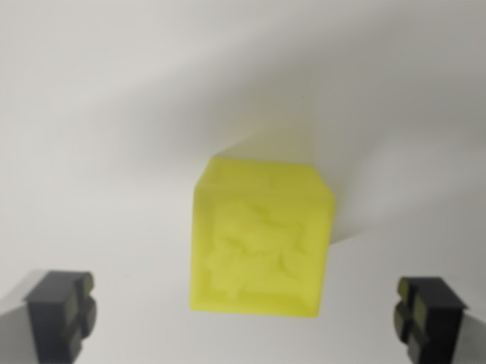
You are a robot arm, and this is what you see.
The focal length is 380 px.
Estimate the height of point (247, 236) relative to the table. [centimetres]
approximately 5.1 cm
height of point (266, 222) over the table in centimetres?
approximately 5.1 cm
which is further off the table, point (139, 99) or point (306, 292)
point (306, 292)
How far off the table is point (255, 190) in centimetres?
approximately 5.0 cm
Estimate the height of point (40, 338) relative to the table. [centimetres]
approximately 11.6 cm
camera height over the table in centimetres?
approximately 19.0 cm
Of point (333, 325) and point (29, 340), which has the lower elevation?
point (333, 325)
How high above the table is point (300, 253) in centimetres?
approximately 5.0 cm
